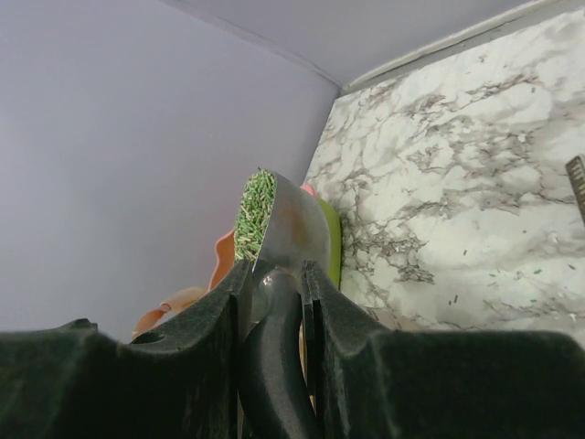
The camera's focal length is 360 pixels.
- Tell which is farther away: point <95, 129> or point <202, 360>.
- point <95, 129>
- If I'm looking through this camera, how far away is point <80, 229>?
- ~81.9 cm
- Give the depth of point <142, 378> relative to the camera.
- ~4.5 cm
